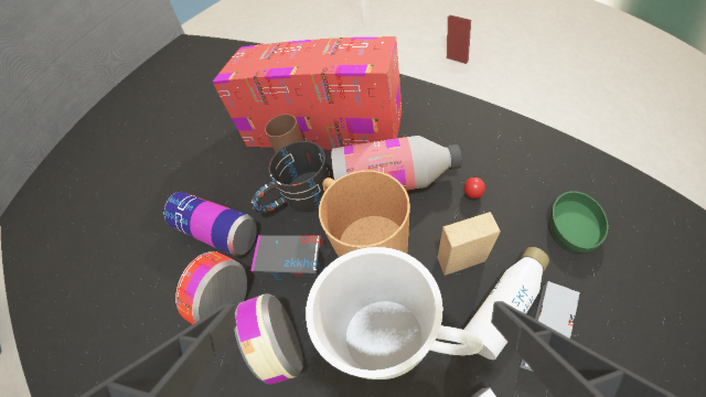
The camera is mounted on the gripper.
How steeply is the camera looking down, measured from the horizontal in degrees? 54
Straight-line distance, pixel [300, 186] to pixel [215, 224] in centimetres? 11.1
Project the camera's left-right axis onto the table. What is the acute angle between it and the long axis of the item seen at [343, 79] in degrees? 12
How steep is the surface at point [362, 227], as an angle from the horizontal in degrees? 0
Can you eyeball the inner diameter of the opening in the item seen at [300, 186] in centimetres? 6.7
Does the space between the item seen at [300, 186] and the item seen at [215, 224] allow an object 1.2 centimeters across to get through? No
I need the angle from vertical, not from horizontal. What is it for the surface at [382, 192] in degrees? 1
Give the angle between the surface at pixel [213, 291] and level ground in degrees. 90
